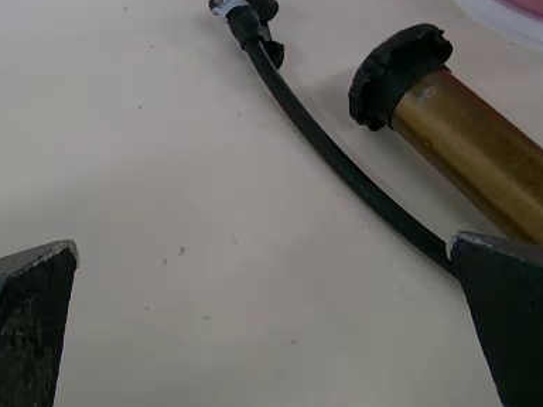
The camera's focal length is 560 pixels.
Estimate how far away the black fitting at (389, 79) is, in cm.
20.3
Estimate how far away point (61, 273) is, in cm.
9.6
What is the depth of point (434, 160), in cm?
19.3
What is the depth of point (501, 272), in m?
0.086
